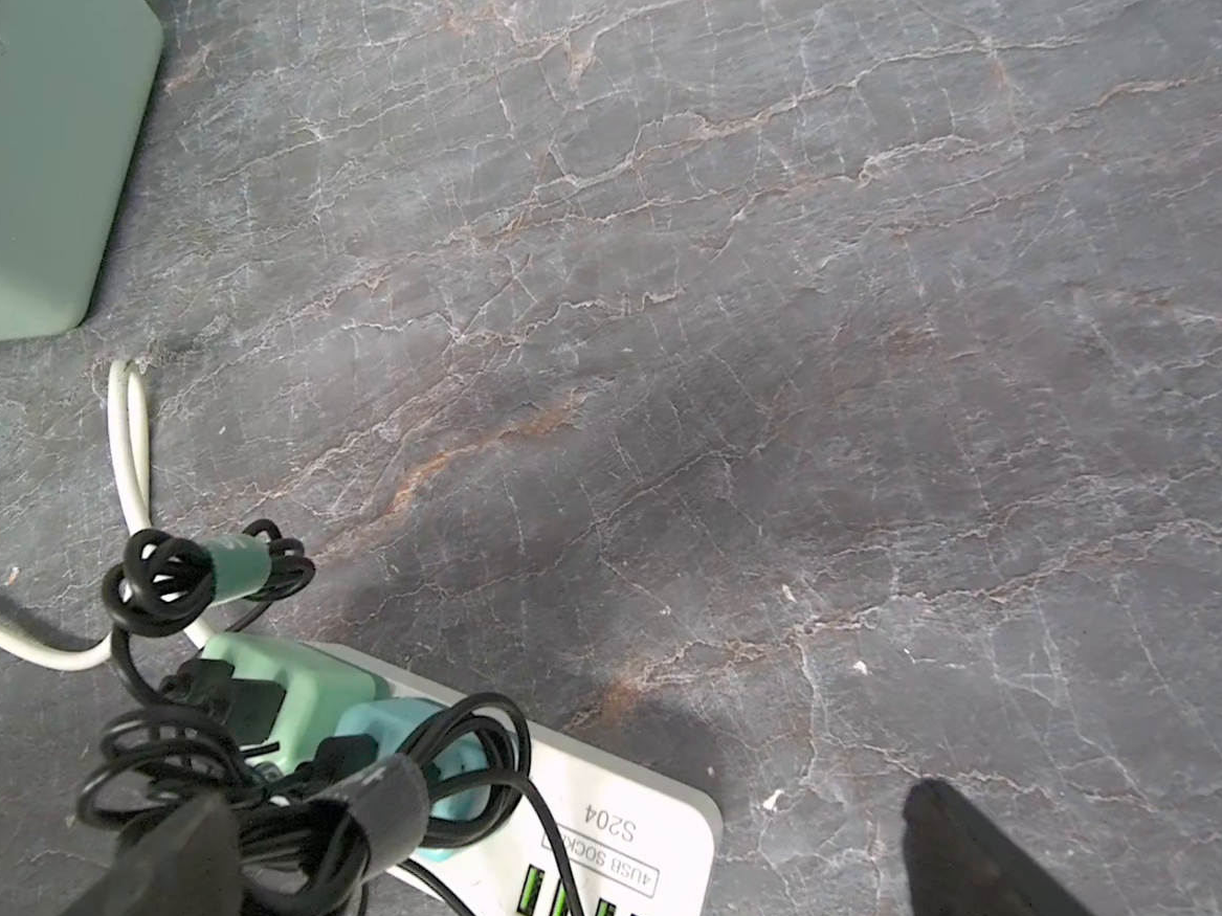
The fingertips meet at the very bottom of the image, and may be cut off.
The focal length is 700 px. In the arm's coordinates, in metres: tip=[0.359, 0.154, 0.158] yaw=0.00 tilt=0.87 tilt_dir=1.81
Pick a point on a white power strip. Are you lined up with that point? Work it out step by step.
White power strip: pixel (638, 827)
Going straight down, the gripper lands at: (676, 805)
Gap right in the picture ≈ -0.011 m
Gap up in the picture ≈ -0.006 m
Picture right, in the arm's axes = (cos(yaw), sin(yaw)) = (cos(0.00), sin(0.00)) = (1.000, 0.000)
Picture up, in the arm's axes = (-sin(yaw), cos(yaw)) = (0.000, 1.000)
Move = gap right · picture right + gap up · picture up = -0.011 · (1.000, 0.000) + (-0.006) · (0.000, 1.000) = (-0.011, -0.006) m
Target = tip + move = (0.359, 0.154) + (-0.011, -0.006) = (0.348, 0.148) m
Length of the move = √((-0.011)² + (-0.006)²) = 0.013 m
Lined up (within 0.02 m)? 0.013 < 0.02, so yes
